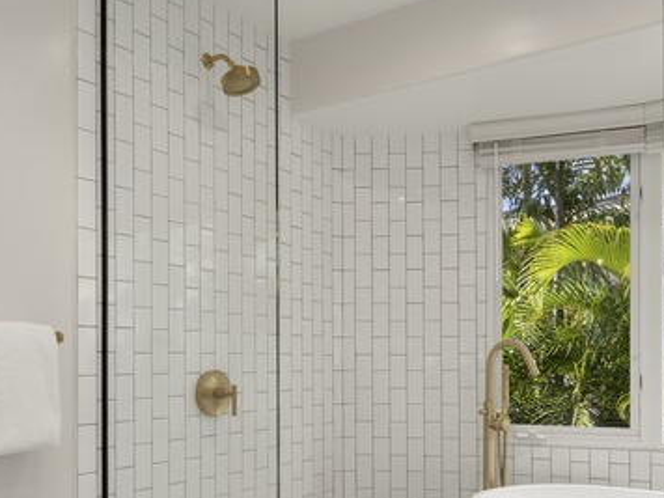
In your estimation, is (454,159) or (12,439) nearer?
(12,439)

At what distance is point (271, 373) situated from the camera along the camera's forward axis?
7.60 feet

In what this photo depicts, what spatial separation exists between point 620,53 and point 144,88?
5.24ft

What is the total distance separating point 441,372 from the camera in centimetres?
366

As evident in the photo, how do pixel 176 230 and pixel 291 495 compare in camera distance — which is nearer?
pixel 176 230

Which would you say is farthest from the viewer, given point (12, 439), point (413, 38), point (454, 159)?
point (454, 159)

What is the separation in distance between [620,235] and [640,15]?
69 cm

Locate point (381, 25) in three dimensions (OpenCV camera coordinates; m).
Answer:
(0.19, -0.85, 3.30)

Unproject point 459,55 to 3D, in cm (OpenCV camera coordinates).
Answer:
(46, -69, 307)

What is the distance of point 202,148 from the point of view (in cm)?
240

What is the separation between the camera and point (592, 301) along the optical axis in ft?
10.3

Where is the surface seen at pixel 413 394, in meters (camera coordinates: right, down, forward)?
(0.38, 0.69, 3.68)

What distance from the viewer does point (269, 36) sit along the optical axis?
2.28m

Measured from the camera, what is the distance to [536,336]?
3.54 meters

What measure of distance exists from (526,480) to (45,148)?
7.61 ft

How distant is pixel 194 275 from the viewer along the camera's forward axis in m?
2.36

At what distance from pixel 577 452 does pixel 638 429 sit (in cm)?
77

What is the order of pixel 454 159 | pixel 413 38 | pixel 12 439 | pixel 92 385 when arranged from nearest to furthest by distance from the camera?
pixel 12 439, pixel 92 385, pixel 413 38, pixel 454 159

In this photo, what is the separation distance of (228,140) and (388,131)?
5.05 feet

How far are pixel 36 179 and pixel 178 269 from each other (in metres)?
0.50

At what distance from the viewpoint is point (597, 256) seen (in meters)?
3.13

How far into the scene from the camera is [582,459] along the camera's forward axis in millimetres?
3003
